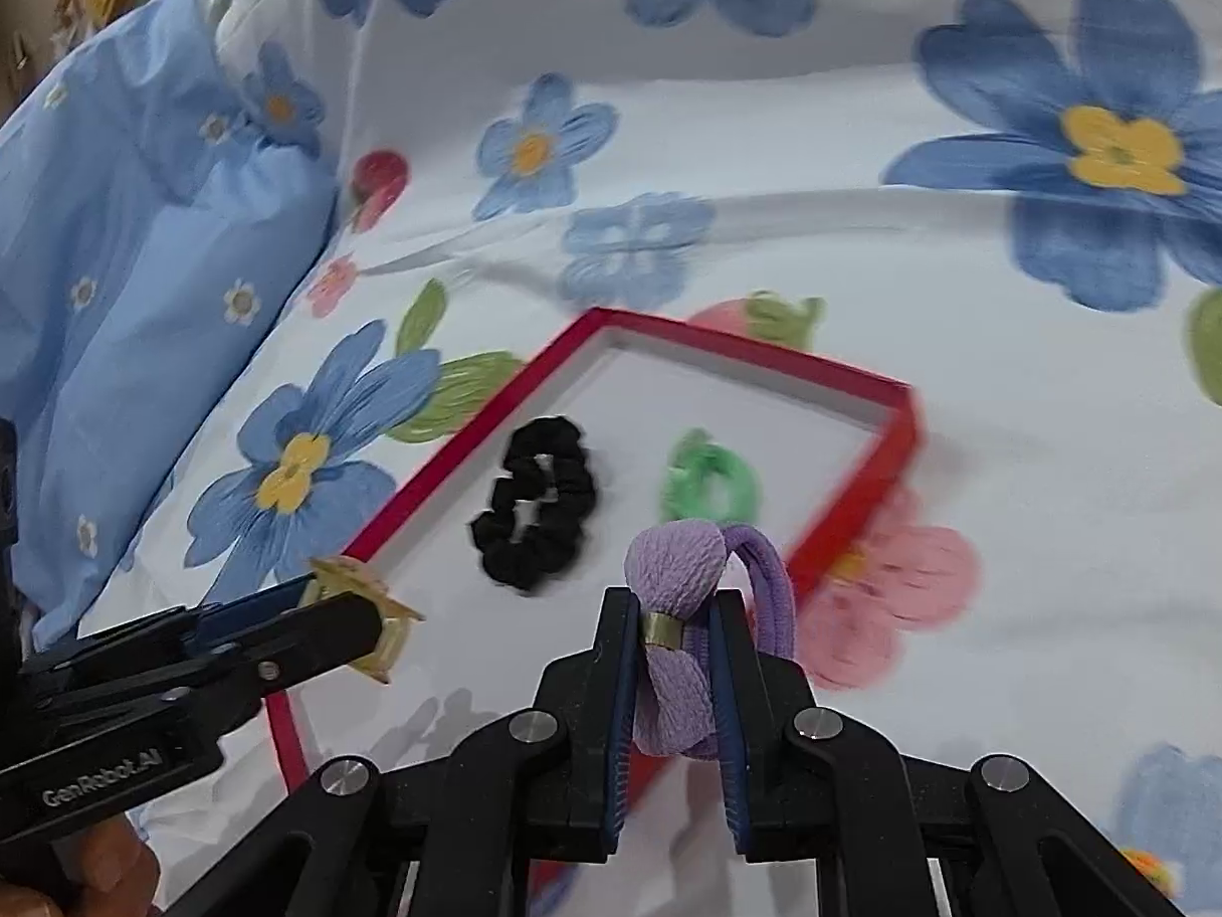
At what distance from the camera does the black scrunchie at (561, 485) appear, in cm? about 28.1 centimetres
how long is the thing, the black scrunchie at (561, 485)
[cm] about 8.2 centimetres
